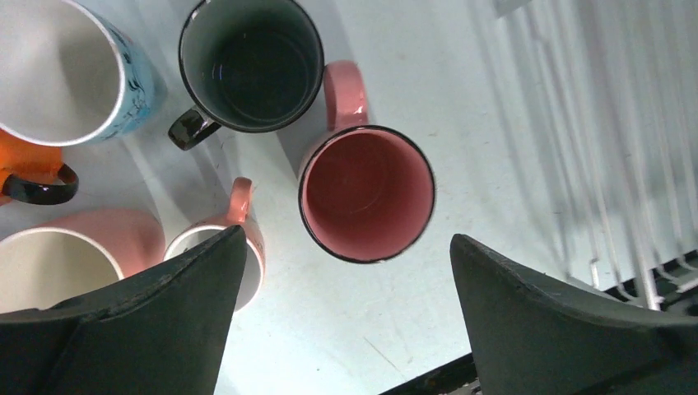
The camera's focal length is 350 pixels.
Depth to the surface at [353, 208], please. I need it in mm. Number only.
334
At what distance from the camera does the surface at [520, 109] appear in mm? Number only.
344
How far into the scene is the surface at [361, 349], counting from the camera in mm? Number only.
371
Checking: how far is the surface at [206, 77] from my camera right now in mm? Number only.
260
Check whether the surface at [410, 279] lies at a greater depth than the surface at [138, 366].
yes
